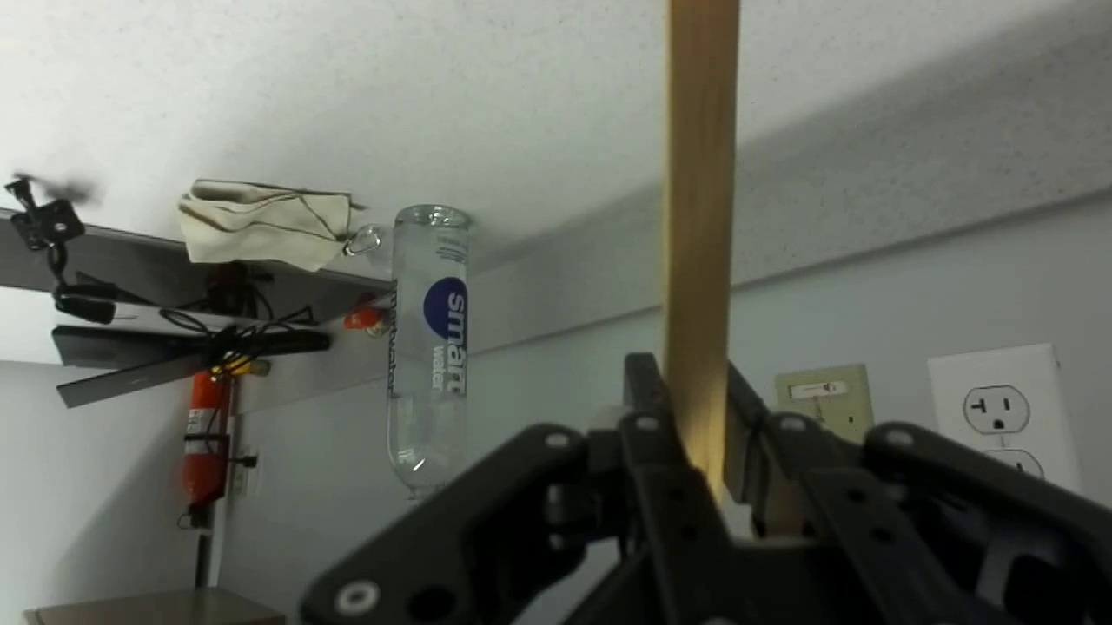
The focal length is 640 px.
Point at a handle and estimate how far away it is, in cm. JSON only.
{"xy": [700, 192], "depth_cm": 13.0}
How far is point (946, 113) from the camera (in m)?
0.424
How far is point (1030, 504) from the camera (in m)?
0.100
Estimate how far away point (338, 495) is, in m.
1.066
